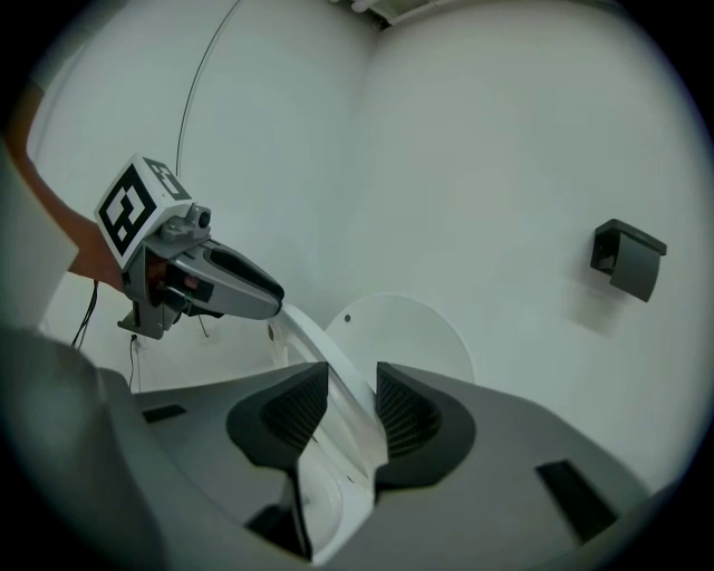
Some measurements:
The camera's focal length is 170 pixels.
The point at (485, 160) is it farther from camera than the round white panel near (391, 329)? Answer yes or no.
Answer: yes
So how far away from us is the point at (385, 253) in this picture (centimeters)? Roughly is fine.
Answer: The point at (385, 253) sits about 64 cm away.
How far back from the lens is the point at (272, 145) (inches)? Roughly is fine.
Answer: Somewhere near 22 in.
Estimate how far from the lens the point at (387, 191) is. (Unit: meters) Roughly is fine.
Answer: 0.63 m.
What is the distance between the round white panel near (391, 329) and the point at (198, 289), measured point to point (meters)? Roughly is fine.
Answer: ~0.29 m
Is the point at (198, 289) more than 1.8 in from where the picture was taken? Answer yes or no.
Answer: yes
